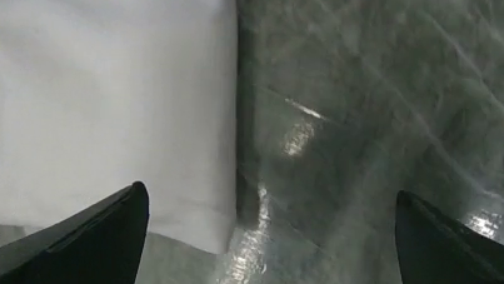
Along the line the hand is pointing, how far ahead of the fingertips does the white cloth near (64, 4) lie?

9.8 centimetres.

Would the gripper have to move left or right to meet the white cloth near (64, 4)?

Left.

